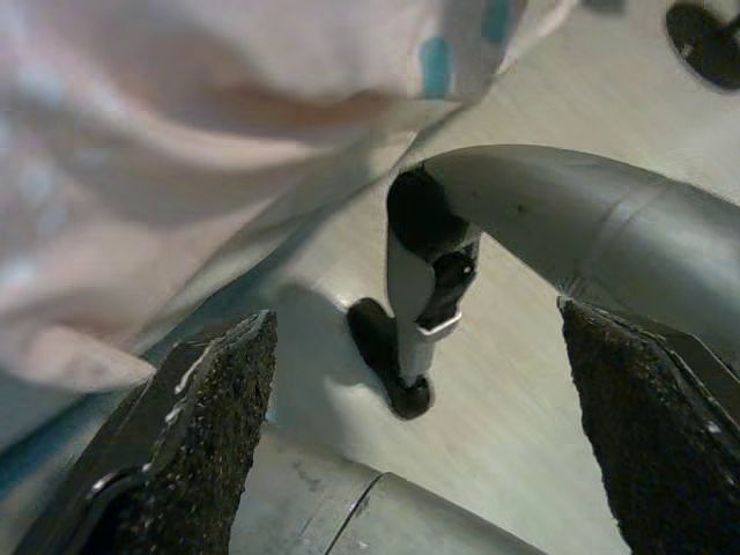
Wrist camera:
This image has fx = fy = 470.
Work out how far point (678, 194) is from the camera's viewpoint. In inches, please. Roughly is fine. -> approximately 10 in
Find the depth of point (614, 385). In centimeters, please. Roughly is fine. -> approximately 8 cm
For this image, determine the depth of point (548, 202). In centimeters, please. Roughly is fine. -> approximately 31 cm
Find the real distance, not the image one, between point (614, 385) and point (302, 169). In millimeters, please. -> approximately 233 mm
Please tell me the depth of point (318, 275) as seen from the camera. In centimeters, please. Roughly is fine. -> approximately 70 cm
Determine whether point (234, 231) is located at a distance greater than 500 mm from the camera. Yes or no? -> no
